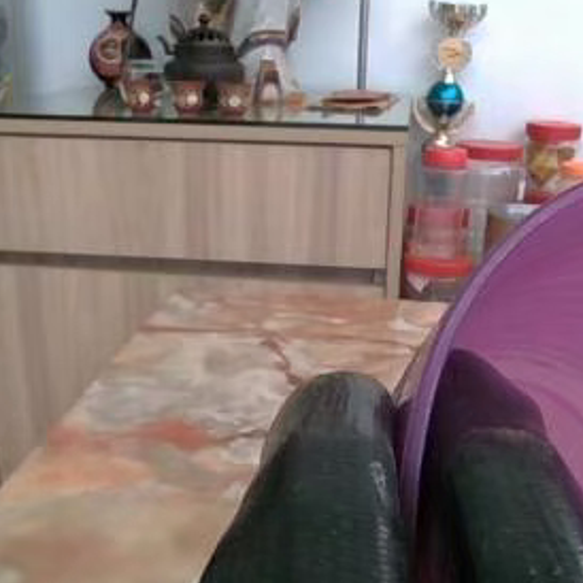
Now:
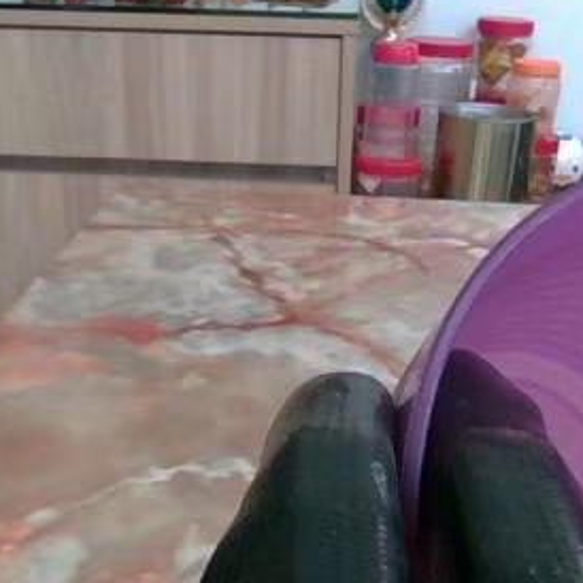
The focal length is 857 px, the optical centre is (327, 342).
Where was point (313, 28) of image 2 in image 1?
[365, 139]
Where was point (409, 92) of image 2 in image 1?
[458, 194]
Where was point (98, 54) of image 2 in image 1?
[161, 162]
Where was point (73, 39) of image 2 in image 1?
[138, 148]
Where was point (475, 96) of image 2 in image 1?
[523, 197]
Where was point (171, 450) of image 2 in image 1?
hidden
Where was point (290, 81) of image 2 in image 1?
[341, 188]
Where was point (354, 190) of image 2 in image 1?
[402, 293]
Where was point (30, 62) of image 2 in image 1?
[98, 169]
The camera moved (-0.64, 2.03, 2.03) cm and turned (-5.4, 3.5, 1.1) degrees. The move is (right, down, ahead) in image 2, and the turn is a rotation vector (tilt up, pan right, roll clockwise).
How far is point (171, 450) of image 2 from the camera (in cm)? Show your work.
In image 1: hidden, so can't triangulate
Depth ~ 45.0 cm
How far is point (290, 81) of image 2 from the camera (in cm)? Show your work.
In image 1: (341, 188)
Lens distortion: small
With the camera's turn undone = (341, 188) rotated by (5.4, -3.5, -1.1) degrees = (285, 103)
Parallax in y = 103 - 81 = 22 px
Pixels from centre = 103 - 342 = -239 px
Depth = (focal length * move down - pixels from centre * move ahead) / parallax = (857 * 2.03 - (-239) * 2.03) / 22 = (1739.71 - (-485.17)) / 22 = 2224.88 / 22 = 101.1 cm
